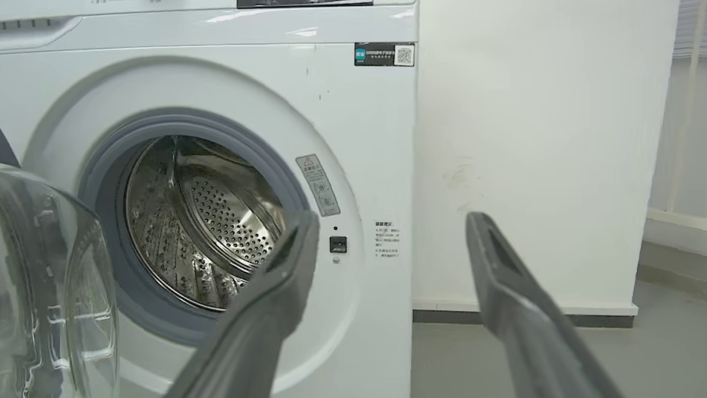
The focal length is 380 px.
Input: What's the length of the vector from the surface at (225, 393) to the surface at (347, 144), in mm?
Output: The distance is about 396 millimeters.
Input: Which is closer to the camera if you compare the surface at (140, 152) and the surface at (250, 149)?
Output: The surface at (250, 149).
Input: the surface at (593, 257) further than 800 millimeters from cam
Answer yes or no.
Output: Yes.
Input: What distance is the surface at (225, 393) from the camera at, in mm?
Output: The depth is 68 millimeters.
